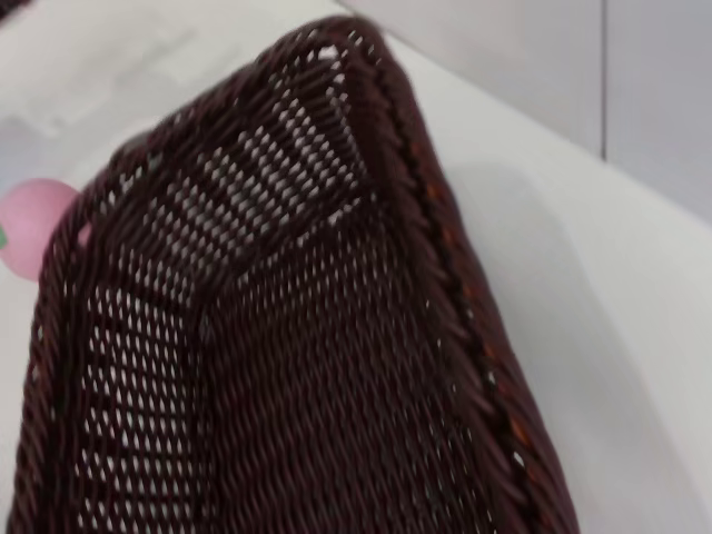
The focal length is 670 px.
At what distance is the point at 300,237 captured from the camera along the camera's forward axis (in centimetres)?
44.2

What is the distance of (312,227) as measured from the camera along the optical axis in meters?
0.441
